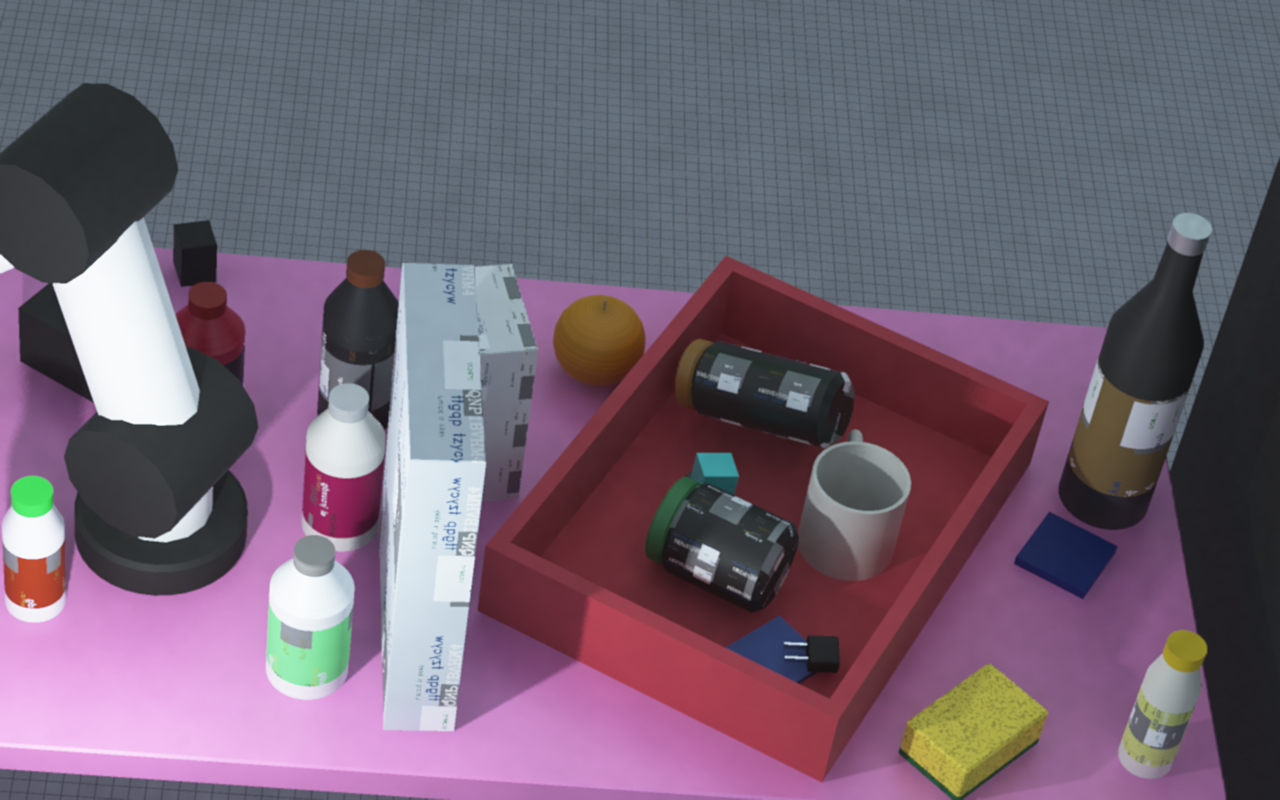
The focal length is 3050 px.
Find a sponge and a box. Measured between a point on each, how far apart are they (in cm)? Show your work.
Sponge: at (972, 732), depth: about 227.9 cm
Box: at (430, 495), depth: about 208.5 cm
Offset in the image plane: about 43.3 cm
Depth offset = 227.9 - 208.5 = 19.4 cm
Total distance = sqrt(offset in the image plane^2 + depth offset^2) = sqrt(43.3^2 + 19.4^2) = 47.4 cm
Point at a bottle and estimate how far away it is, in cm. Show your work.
Position in the image: (309, 621)
Opposite edges: (268, 615), (351, 619)
Apparent size = sqrt((351 - 268)^2 + (619 - 615)^2) = 83 px
True size: about 6.0 cm
Distance from the camera = focal length * true size / apparent size = 3050 * 6.0 / 83 = 220.5 cm
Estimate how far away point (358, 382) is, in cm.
242.4
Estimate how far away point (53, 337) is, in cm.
244.2
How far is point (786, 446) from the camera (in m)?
2.519
